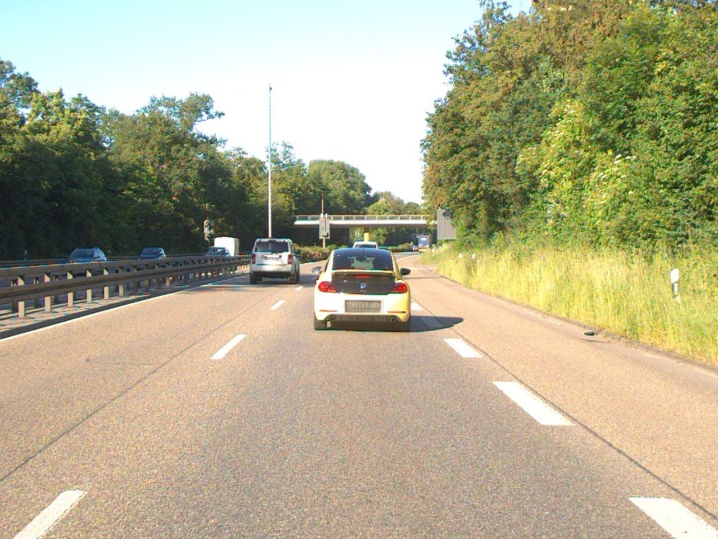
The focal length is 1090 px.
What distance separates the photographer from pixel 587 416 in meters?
10.2

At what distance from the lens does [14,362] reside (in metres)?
13.9

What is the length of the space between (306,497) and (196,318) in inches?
621

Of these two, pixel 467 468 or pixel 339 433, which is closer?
pixel 467 468

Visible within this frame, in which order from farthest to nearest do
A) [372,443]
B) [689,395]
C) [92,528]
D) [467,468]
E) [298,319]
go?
[298,319] → [689,395] → [372,443] → [467,468] → [92,528]

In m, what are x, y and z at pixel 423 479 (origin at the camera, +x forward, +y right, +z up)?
(7.23, 0.42, -1.32)

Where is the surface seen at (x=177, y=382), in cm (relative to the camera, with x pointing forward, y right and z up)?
(1200, -200, -118)

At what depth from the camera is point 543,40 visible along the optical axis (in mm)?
53082

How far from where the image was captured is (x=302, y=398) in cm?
1112

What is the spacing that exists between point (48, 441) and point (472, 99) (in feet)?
164

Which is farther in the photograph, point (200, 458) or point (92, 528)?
point (200, 458)

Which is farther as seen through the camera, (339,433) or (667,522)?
(339,433)

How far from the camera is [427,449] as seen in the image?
829 cm

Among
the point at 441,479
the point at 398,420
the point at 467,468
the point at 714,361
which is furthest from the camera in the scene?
the point at 714,361

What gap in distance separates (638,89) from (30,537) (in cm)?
2873

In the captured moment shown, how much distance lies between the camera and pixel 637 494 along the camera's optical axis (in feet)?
22.6

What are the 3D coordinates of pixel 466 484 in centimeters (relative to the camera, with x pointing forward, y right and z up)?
(712, 70, -133)

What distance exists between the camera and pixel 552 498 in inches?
267

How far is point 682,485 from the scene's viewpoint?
7.23m

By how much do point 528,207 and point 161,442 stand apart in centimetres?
4201

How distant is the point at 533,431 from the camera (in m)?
9.22

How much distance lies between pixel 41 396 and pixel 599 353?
27.9 ft

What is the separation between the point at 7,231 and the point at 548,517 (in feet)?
229
